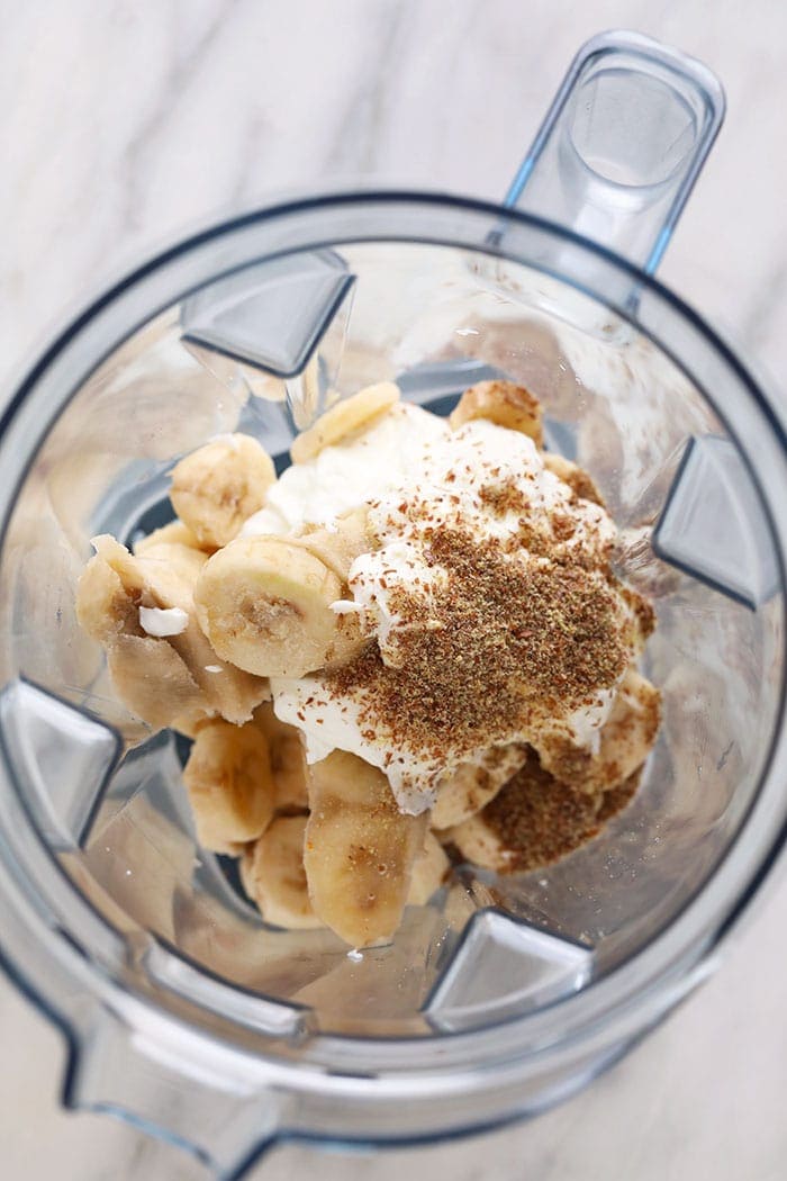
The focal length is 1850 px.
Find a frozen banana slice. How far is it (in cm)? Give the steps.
Pixel: (358, 850)
Endpoints: (343, 751), (370, 943)
Size in the image = sqrt((370 - 343)^2 + (943 - 751)^2) = 194 px
Physical size: about 4.3 cm
Distance from the camera = focal length * physical size / size in the image = 1850 * 4.3 / 194 = 41.0 cm
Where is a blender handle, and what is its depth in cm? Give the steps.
Pixel: (622, 144)
Endpoints: (579, 232), (667, 47)
Size in the image = sqrt((667 - 579)^2 + (232 - 47)^2) = 205 px
Physical size: about 4.5 cm
Distance from the camera = focal length * physical size / size in the image = 1850 * 4.5 / 205 = 40.6 cm
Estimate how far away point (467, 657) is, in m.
0.402
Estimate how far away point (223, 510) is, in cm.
42.8
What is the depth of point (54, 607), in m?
0.428
